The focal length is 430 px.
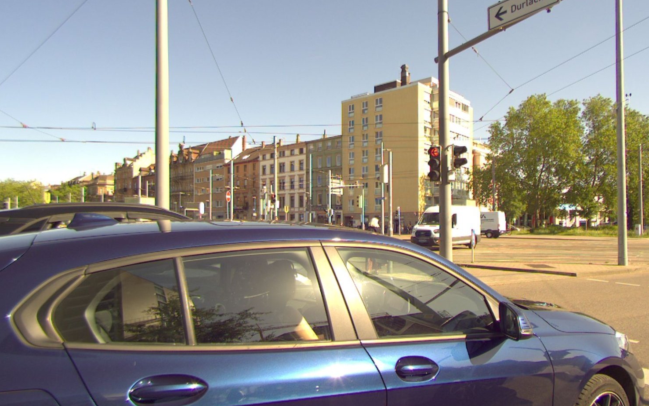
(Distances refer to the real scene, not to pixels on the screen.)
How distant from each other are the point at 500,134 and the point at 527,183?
10463 millimetres

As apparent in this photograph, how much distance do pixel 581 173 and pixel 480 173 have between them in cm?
1337

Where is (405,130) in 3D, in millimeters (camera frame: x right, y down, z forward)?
(12961, -11008, 69388)

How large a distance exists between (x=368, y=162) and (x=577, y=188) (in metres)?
31.6

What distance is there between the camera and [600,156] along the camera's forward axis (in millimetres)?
67107

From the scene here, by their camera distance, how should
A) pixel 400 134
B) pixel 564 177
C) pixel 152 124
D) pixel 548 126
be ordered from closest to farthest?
pixel 152 124
pixel 548 126
pixel 564 177
pixel 400 134

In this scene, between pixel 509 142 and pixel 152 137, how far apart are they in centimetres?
6968

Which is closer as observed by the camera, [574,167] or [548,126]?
[548,126]

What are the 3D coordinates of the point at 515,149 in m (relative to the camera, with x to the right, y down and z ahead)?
(28.71, -7.71, 65.26)

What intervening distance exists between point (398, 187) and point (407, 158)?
15.4ft

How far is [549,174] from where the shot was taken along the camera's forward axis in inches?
2904

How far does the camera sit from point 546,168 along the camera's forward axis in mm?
65844

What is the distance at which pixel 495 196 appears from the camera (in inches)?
2496

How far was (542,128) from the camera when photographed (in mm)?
58427

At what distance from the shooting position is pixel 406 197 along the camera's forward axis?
226ft

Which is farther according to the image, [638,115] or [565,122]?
[638,115]

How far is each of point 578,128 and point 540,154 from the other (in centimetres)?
805

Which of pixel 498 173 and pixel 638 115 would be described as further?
pixel 638 115

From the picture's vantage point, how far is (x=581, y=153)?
5945 centimetres

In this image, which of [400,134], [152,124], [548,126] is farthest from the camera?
[400,134]

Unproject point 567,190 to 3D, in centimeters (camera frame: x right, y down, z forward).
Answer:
(3558, -178, 6333)

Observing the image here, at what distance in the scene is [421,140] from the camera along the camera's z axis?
69511mm

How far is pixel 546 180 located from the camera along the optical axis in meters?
65.6
